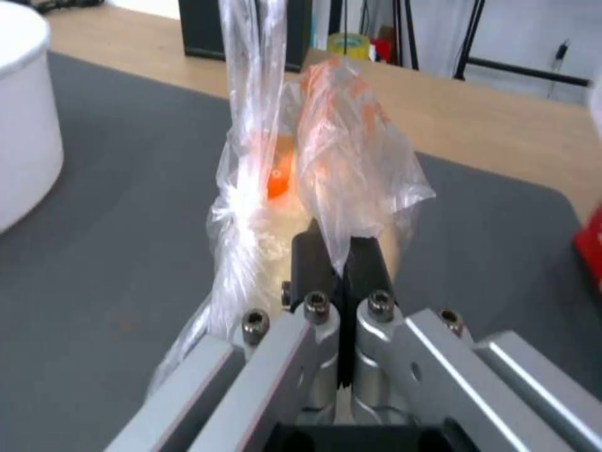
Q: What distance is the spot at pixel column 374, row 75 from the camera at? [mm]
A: Its depth is about 536 millimeters.
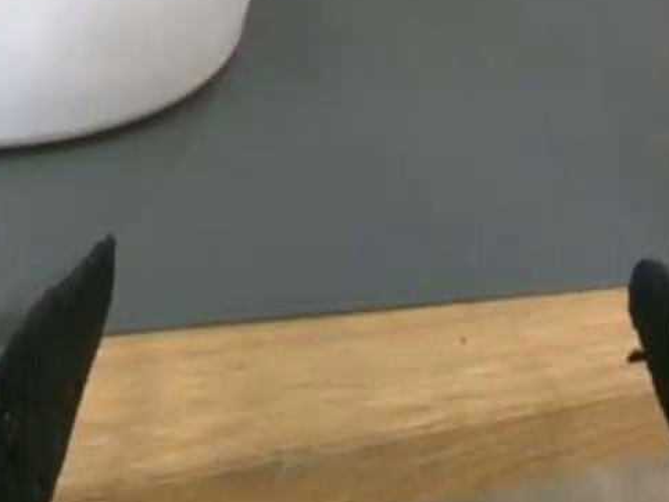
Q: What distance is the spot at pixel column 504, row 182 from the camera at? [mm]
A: Its depth is about 232 millimeters.
